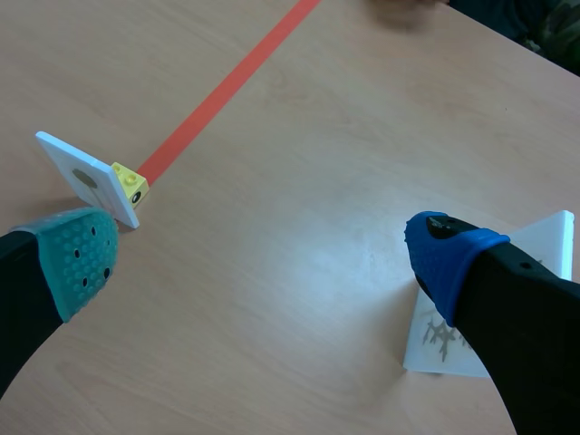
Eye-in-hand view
**Work out how far pixel 9,214 is from the camera's viewpoint. A rough figure will do.**
Its depth is about 29 centimetres.

**Determine whether pixel 11,318 or pixel 232,402 is closer to the camera.**
The closer one is pixel 11,318.

**Seen from the camera, which is farther off, pixel 296,32 or pixel 242,353?**
The more distant is pixel 296,32.

**Depth estimate for pixel 548,191, please. A rough figure will do.**
I'd estimate 42 centimetres.

**Let me know the depth of the little yellow studded brick near 131,184. A rough figure will do.**
I'd say 30 centimetres.

**Checking: how far is the little yellow studded brick near 131,184 from pixel 232,402? A rough figure will do.**
~19 centimetres

**Any idea how far pixel 332,336 is from pixel 242,353? A rough figure will do.**
~8 centimetres

